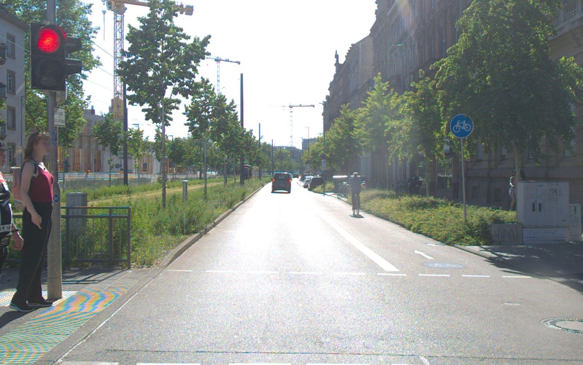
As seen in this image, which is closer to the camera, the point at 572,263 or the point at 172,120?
the point at 572,263

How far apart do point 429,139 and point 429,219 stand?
811 cm

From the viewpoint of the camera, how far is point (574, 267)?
412 inches

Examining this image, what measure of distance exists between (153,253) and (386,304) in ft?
17.1

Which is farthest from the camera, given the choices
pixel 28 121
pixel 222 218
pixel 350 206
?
pixel 28 121

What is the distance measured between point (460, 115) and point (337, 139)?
41963mm

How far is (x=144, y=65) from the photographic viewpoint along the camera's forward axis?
623 inches

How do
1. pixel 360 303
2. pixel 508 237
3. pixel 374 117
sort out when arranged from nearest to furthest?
pixel 360 303 → pixel 508 237 → pixel 374 117

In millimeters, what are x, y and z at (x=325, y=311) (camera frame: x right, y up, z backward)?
(396, -1427, -6968)

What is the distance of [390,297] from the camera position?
776 centimetres

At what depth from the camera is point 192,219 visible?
15459 millimetres

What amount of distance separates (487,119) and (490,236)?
2832 mm

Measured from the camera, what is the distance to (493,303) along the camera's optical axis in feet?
24.5

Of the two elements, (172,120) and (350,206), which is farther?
(350,206)

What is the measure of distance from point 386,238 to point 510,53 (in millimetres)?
5801

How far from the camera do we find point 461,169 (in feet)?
116

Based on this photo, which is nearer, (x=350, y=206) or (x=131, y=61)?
(x=131, y=61)

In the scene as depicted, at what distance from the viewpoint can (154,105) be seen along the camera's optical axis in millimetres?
16583

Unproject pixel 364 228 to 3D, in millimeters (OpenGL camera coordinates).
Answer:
(2261, -1358, -18595)

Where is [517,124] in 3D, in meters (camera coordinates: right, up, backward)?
(5.67, 1.38, -14.96)

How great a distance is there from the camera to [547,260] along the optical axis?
11.3 meters

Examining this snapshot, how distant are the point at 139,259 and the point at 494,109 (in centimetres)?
942

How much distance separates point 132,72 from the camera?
16046mm
